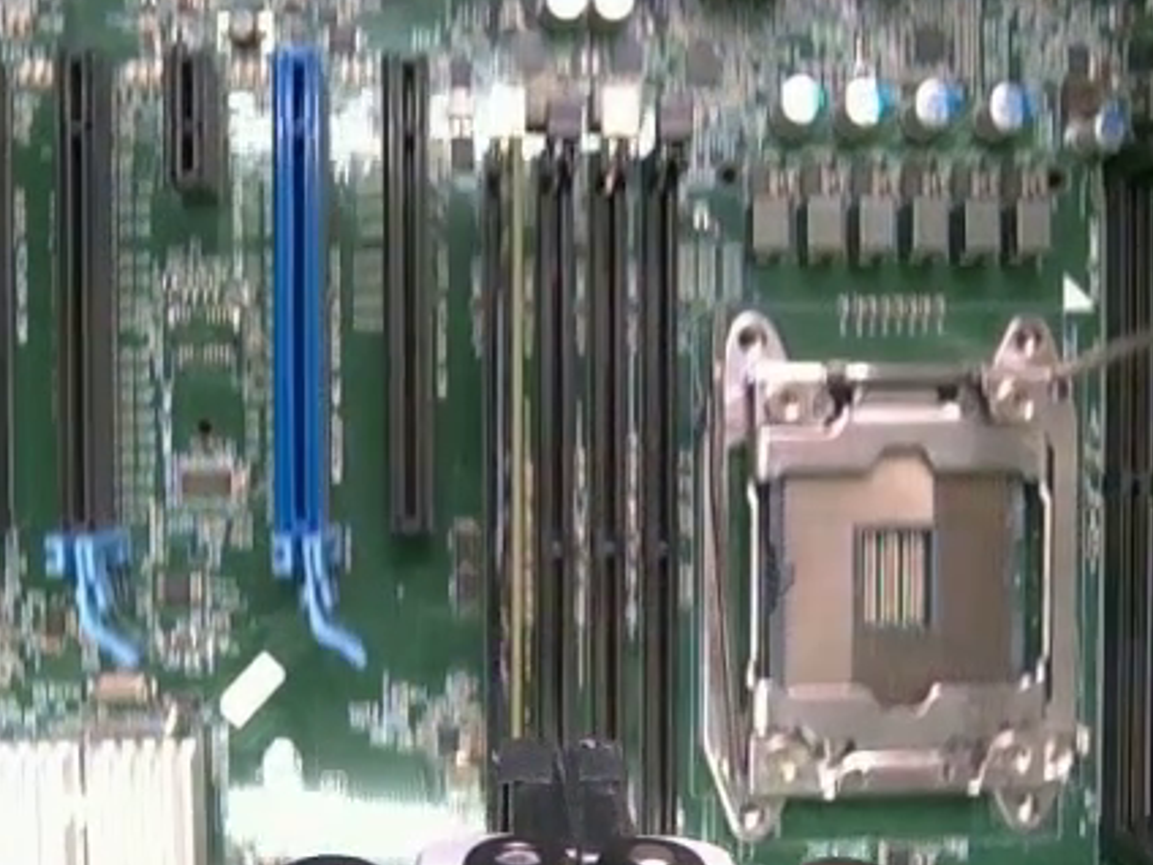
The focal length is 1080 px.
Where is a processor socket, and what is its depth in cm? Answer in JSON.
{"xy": [898, 588], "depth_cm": 21.0}
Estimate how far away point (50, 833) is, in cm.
19.7
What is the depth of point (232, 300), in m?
0.206
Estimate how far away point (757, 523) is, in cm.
20.8
